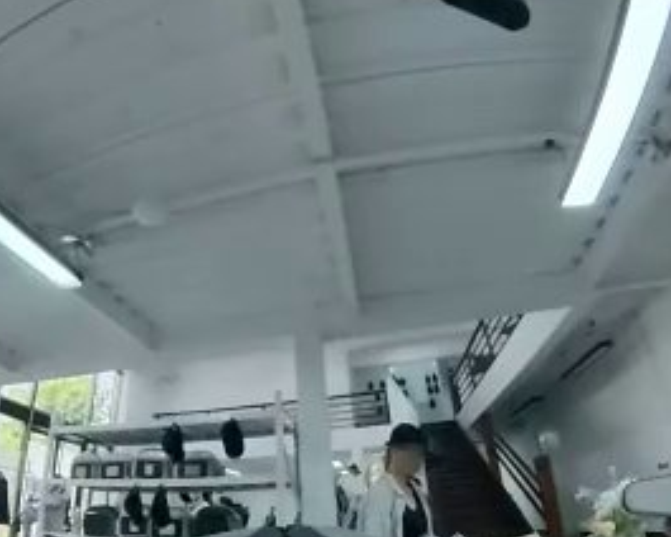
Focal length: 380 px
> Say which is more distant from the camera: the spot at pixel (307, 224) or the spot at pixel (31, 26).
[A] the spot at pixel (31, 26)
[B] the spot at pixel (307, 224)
B
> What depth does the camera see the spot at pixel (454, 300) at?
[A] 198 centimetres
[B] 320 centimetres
B
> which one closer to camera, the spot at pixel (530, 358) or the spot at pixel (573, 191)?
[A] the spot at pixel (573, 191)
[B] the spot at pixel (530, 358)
A
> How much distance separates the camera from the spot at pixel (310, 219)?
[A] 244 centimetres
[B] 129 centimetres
A
